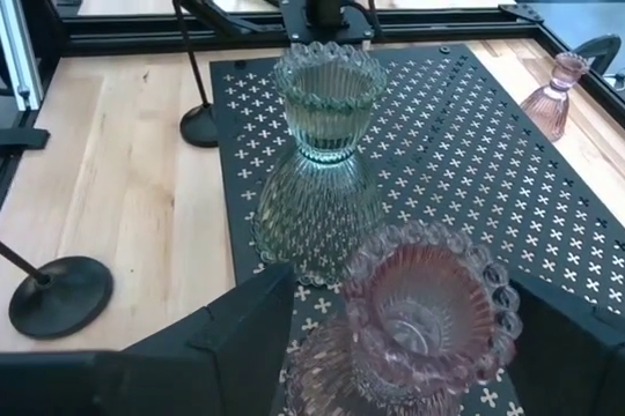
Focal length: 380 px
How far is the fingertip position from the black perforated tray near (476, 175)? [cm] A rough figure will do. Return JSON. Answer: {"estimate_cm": 15}
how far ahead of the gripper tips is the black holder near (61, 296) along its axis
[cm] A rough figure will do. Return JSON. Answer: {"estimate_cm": 15}
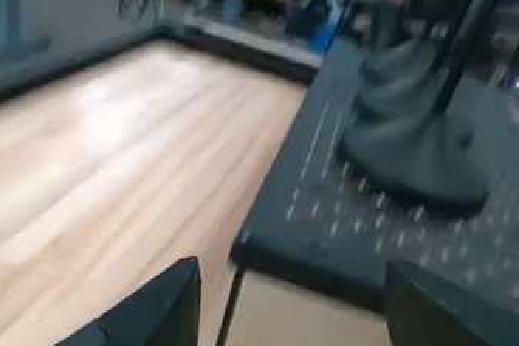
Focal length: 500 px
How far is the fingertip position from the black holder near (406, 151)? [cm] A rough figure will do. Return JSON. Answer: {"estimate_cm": 14}
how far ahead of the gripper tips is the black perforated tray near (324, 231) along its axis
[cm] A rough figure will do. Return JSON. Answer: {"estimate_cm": 5}
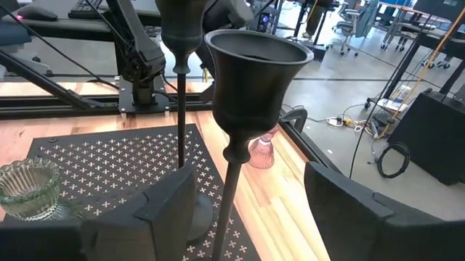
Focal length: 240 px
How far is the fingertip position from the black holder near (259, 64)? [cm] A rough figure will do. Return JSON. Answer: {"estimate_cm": 5}
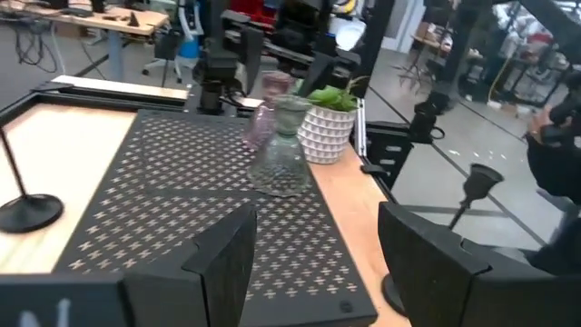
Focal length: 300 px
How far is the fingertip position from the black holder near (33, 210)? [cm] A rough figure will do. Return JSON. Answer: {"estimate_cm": 44}
